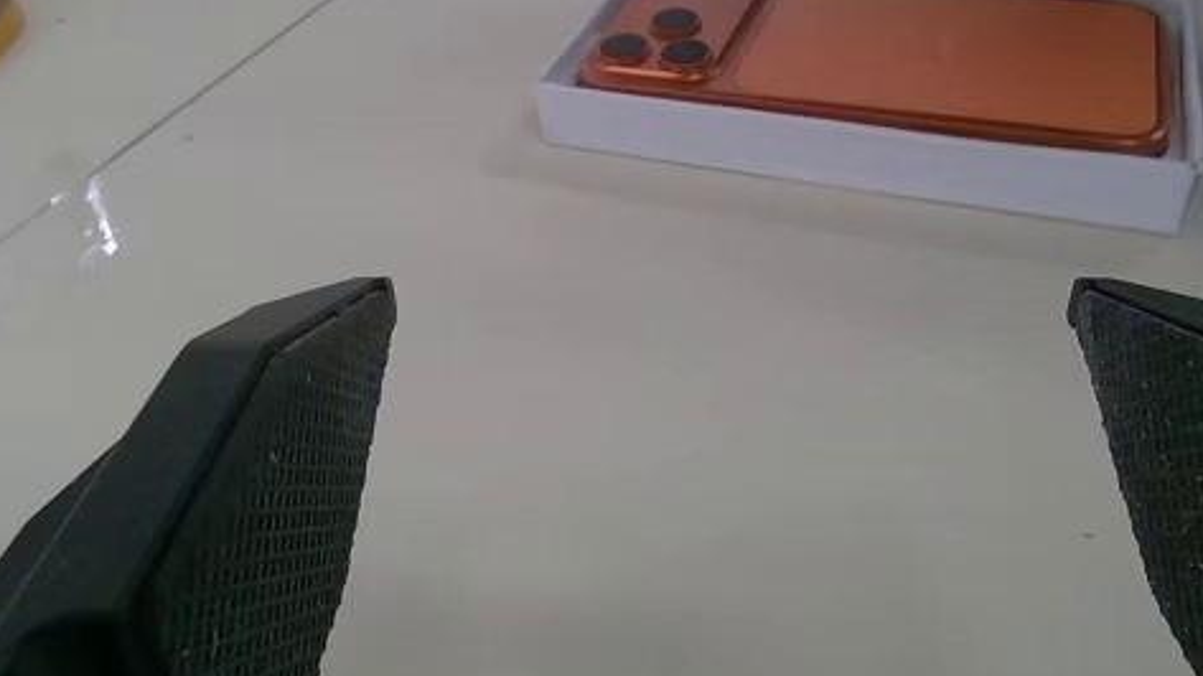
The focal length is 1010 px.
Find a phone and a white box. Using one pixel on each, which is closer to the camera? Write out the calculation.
Phone: pixel (909, 54), depth ≈ 28.4 cm
White box: pixel (1112, 191), depth ≈ 24.3 cm
Compare the depths: 24.3 < 28.4
Answer: white box
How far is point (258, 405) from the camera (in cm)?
7.0
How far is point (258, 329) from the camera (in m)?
0.08
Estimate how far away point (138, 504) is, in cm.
6.1
